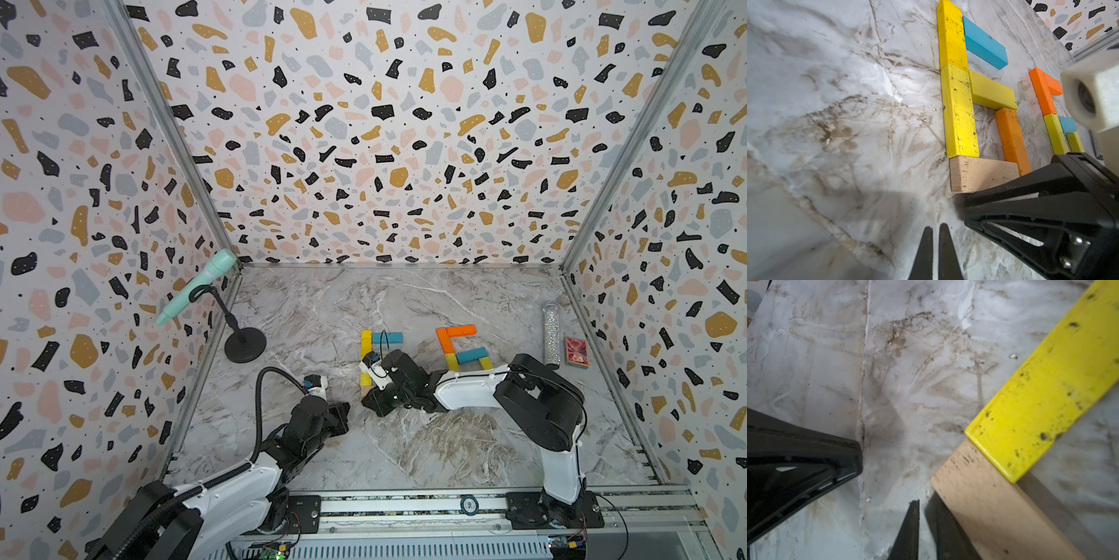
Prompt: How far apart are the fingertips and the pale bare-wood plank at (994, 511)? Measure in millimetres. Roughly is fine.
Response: 37 mm

